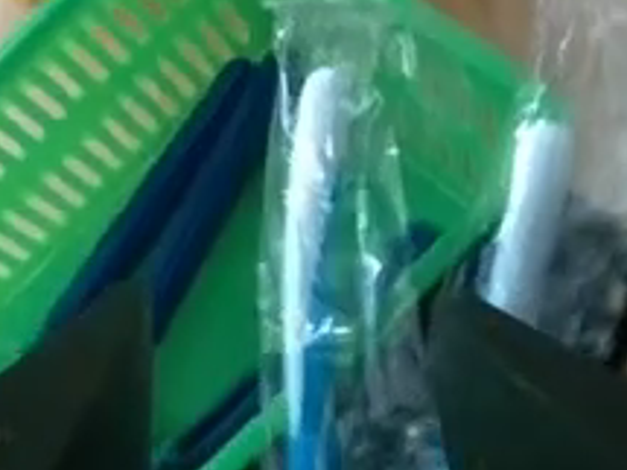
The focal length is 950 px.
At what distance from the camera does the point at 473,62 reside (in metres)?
0.202

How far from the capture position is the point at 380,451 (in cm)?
17.4

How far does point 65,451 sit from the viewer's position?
0.218 feet

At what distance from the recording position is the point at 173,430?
0.248 meters

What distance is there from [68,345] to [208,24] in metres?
0.194

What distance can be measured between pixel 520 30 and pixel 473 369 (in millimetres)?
201

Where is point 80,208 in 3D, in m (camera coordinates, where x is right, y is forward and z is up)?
(-0.069, 0.273, 0.008)

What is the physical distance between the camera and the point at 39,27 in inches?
9.07

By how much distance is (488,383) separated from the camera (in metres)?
0.090

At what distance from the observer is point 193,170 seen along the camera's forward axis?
0.849 ft

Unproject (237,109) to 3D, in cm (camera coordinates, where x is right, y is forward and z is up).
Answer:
(-2.2, 26.6, 3.6)

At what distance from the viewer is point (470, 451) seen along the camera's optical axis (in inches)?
3.74

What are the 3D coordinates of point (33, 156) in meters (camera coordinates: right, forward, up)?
(-0.077, 0.253, 0.022)

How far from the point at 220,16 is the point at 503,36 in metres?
0.082

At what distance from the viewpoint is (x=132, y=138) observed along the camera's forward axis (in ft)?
0.893
